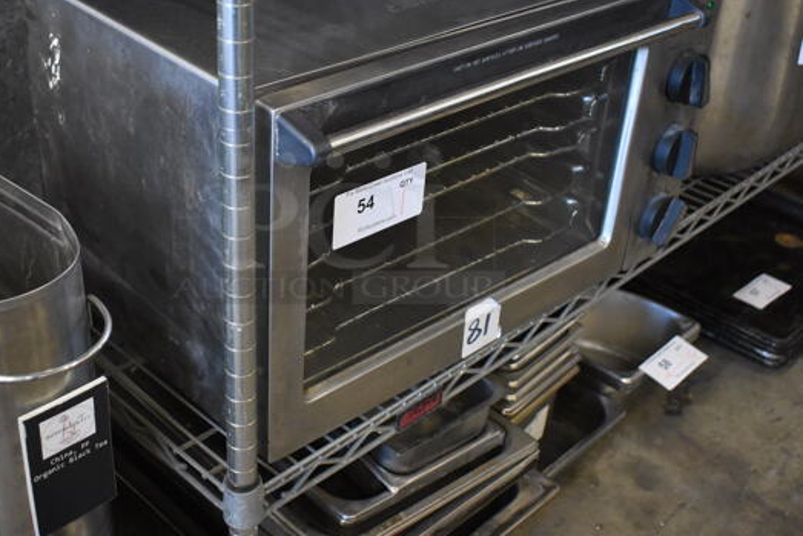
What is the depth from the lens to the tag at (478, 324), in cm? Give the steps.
Opposite edges: (494, 299), (461, 357)
Physical size across the line of sight: about 6.7 cm
Size in the image = sqrt((494 - 461)^2 + (357 - 299)^2) = 67 px
Focal length: about 1090 px
Distance from the camera = focal length * physical size / size in the image = 1090 * 6.7 / 67 = 109.0 cm
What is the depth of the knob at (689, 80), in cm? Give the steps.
Opposite edges: (694, 53), (694, 107)
Physical size across the line of sight: about 5.6 cm
Size in the image = 107 - 53 = 54 px
Distance from the camera = focal length * physical size / size in the image = 1090 * 5.6 / 54 = 113.0 cm
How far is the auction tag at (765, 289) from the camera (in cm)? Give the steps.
Opposite edges: (732, 297), (791, 286)
Physical size across the line of sight: about 9.8 cm
Size in the image = sqrt((791 - 732)^2 + (297 - 286)^2) = 60 px
Distance from the camera = focal length * physical size / size in the image = 1090 * 9.8 / 60 = 178.0 cm
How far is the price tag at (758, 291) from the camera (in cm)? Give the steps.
Opposite edges: (732, 297), (791, 286)
Physical size across the line of sight: about 9.8 cm
Size in the image = sqrt((791 - 732)^2 + (297 - 286)^2) = 60 px
Distance from the camera = focal length * physical size / size in the image = 1090 * 9.8 / 60 = 178.0 cm
